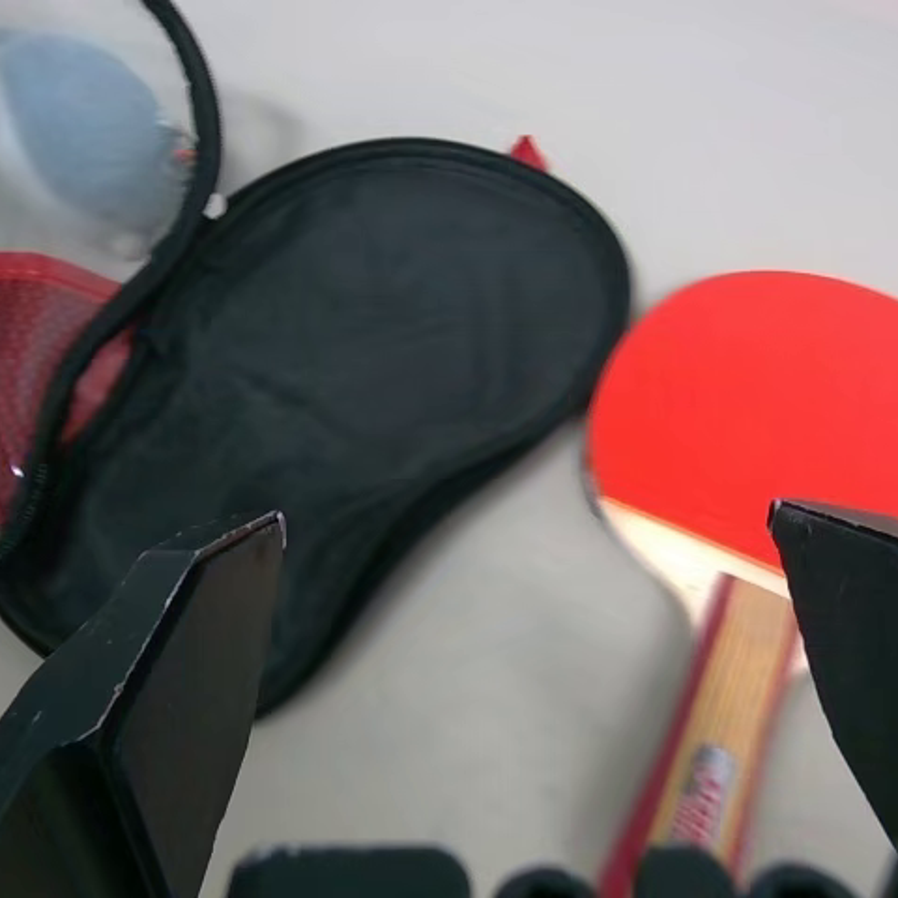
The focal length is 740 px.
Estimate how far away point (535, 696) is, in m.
0.211
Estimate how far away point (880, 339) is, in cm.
27.4
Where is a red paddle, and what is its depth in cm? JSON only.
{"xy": [764, 384], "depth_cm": 26.3}
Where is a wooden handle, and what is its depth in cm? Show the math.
Position in the image: (698, 794)
Edge pixels: (669, 736), (759, 773)
Apparent size = √((759 - 669)² + (773 - 736)²) = 97 px
Actual size ≈ 2.6 cm
Depth = focal length × actual size / apparent size = 740 × 2.6 / 97 = 19.8 cm
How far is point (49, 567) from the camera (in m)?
0.231
